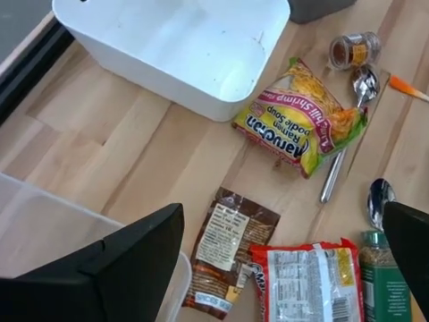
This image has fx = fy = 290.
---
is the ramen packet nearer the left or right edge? right
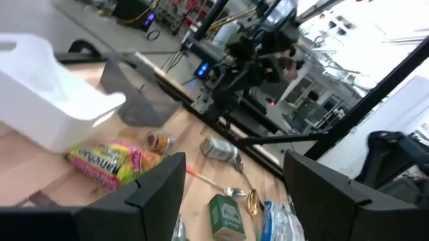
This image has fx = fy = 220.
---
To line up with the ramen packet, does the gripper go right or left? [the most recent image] left
